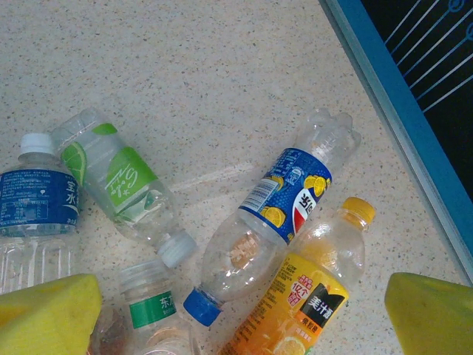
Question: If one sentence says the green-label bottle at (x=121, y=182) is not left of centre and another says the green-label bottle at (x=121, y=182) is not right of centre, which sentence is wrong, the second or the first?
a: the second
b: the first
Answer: b: the first

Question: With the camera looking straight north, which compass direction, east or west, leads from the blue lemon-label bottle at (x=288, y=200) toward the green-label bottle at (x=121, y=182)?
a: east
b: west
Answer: b: west

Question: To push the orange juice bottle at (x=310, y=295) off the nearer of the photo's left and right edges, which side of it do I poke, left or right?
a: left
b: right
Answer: a: left

